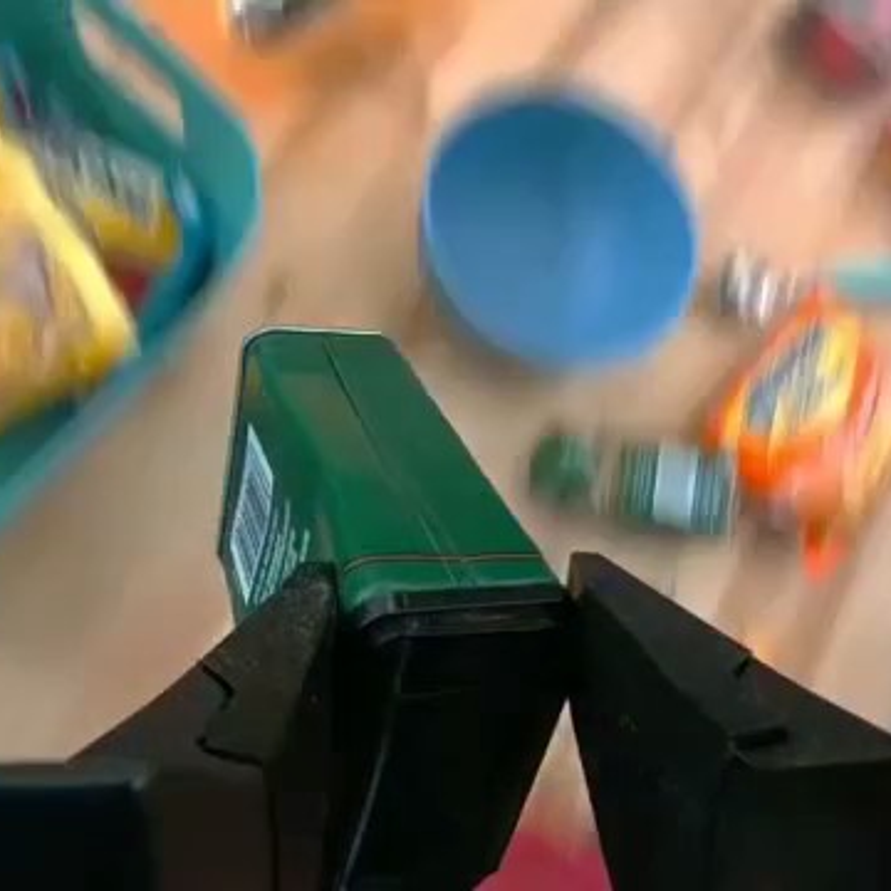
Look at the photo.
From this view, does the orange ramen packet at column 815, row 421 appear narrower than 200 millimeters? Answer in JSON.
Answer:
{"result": true}
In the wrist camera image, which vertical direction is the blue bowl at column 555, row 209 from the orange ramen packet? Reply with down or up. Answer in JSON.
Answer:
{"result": "up"}
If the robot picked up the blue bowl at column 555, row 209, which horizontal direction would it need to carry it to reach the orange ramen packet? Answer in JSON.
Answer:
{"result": "right"}
